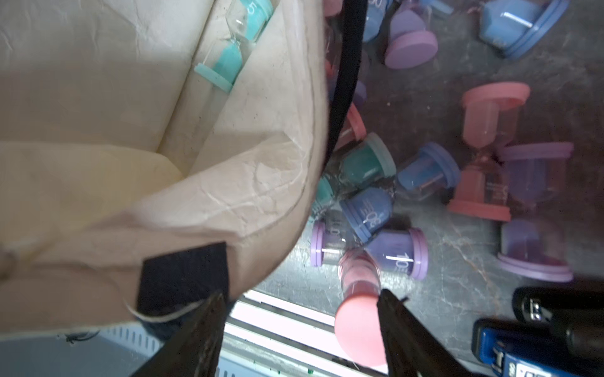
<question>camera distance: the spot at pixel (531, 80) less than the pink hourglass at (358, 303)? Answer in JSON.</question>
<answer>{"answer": false}</answer>
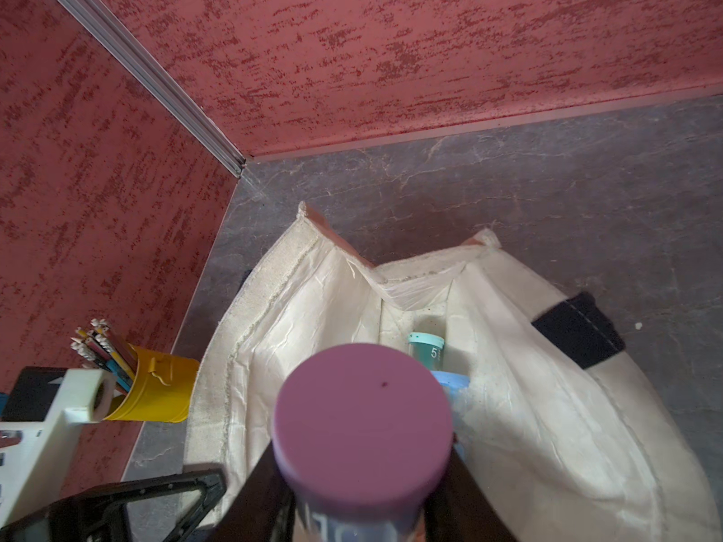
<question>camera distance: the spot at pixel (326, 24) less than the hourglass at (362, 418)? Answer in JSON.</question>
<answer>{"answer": false}</answer>
